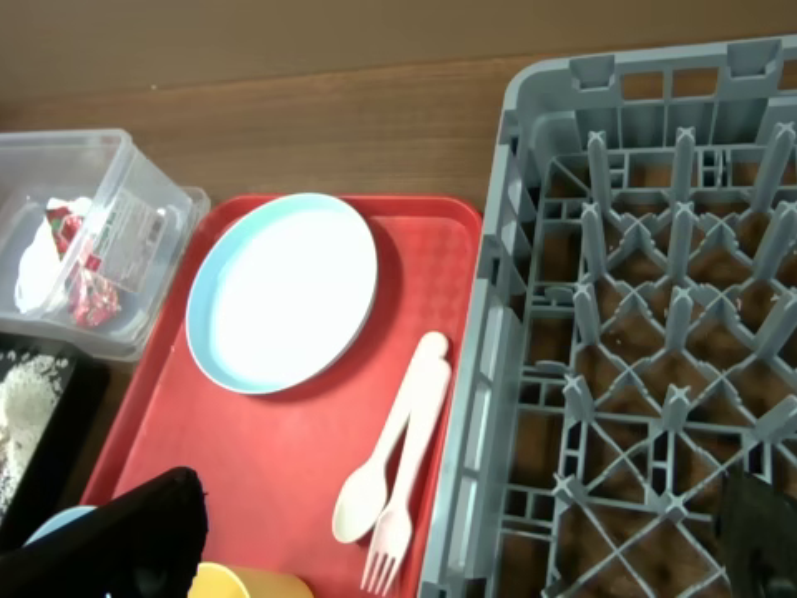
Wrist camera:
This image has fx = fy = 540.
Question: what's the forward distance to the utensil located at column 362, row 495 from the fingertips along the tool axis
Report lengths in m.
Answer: about 0.205 metres

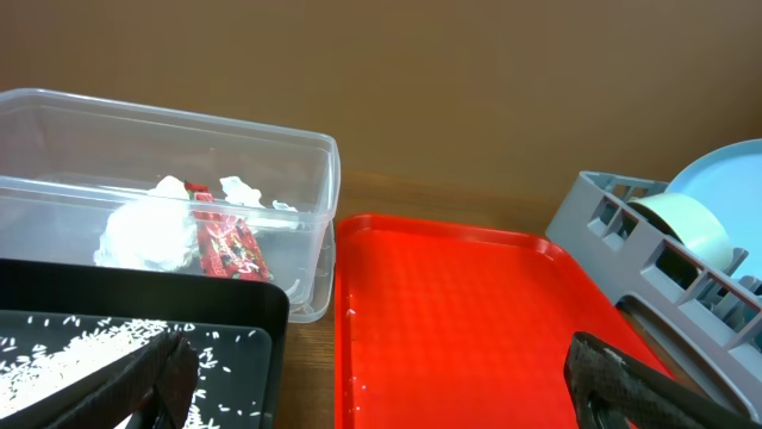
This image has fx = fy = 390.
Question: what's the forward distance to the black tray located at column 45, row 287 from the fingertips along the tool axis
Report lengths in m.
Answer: about 0.151 metres

